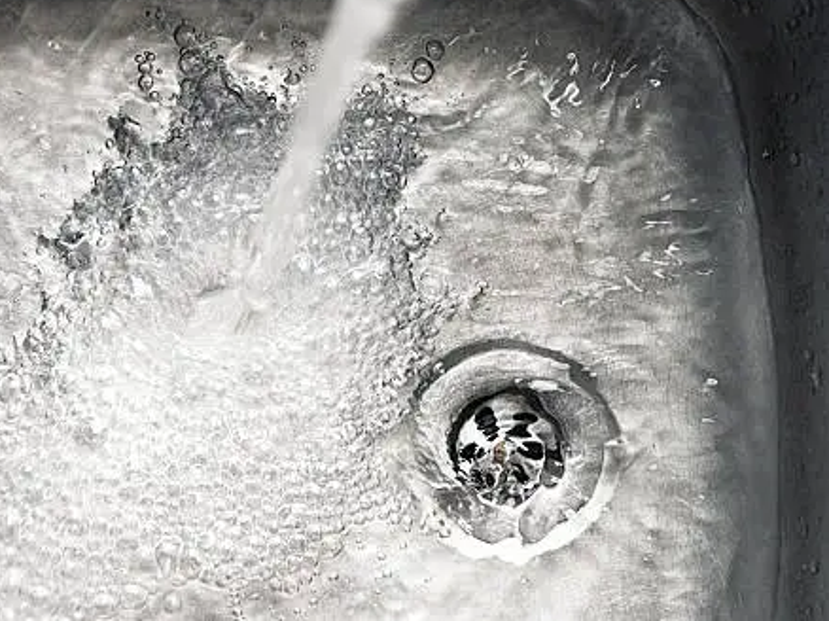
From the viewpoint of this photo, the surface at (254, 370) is 73 centimetres away.
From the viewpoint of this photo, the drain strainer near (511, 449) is 74 centimetres away.
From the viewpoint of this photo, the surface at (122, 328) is 73 centimetres away.
